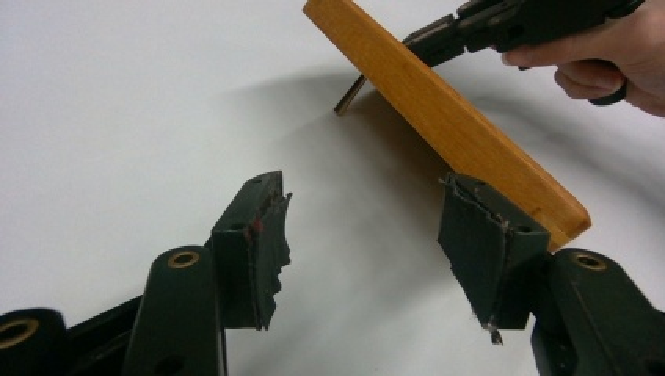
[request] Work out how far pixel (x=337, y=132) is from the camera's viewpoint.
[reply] Roughly 0.236 meters.
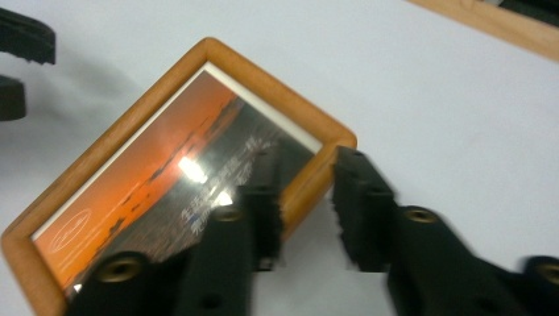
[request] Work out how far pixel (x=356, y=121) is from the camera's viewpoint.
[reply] Roughly 0.220 meters.
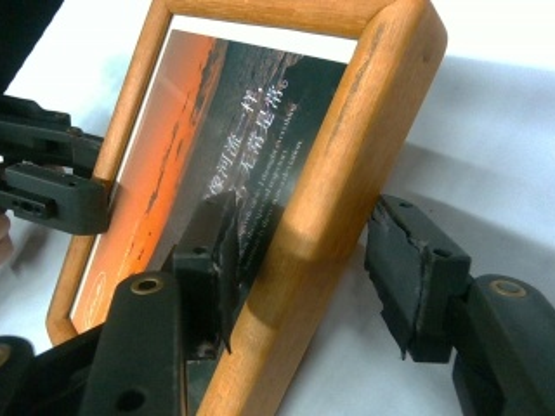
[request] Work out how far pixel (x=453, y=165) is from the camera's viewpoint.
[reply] Roughly 0.126 meters.
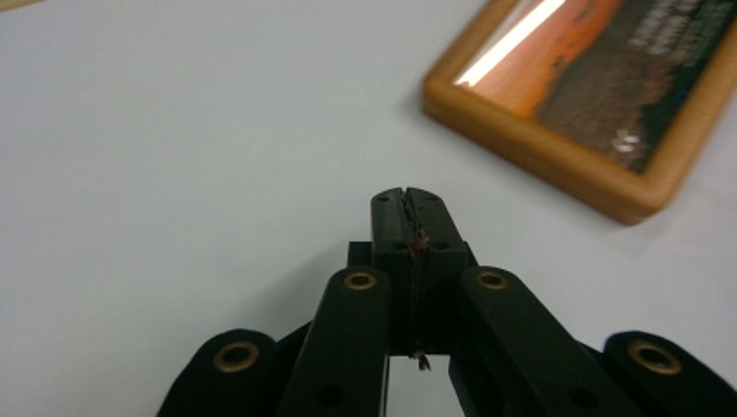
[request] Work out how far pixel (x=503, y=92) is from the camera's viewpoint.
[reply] Roughly 0.180 meters.
